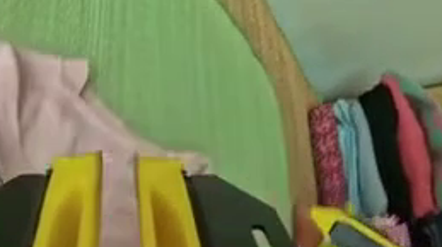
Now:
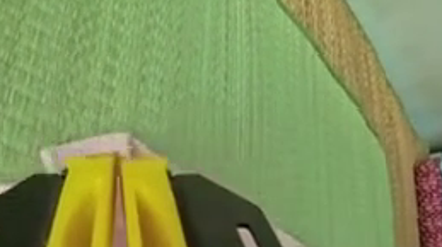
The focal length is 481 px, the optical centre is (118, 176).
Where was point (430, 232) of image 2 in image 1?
[326, 171]
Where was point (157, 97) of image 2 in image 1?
out of view
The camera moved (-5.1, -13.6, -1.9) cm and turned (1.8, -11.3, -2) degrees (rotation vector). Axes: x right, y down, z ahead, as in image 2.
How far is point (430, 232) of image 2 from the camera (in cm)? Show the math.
Match in image 1: (326, 171)
Lens distortion: too large to triangulate
Depth by eye ≈ 157.2 cm
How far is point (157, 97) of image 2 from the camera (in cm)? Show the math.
Match in image 1: out of view, so can't triangulate
Depth by eye ≈ 46.5 cm
